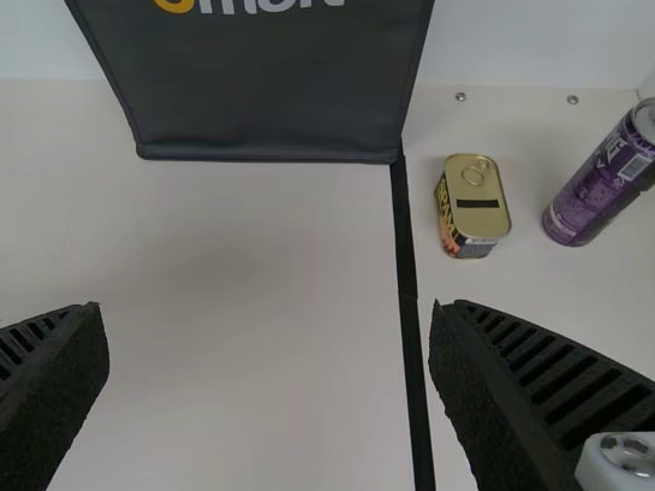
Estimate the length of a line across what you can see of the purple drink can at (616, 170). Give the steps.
Real size ≈ 5.3 cm
Opposite edges: (597, 148), (638, 195)
Size in the image = √((638 - 597)² + (195 - 148)²) = 62 px
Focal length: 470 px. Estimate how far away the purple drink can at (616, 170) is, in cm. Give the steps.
Distance = focal length × real size / size in the image = 470 × 5.3 / 62 = 40.2 cm
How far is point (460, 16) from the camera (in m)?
0.51
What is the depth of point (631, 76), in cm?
57.7
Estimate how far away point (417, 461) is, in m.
0.41
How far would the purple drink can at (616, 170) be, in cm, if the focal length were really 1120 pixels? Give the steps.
Distance = focal length × real size / size in the image = 1120 × 5.3 / 62 = 95.7 cm
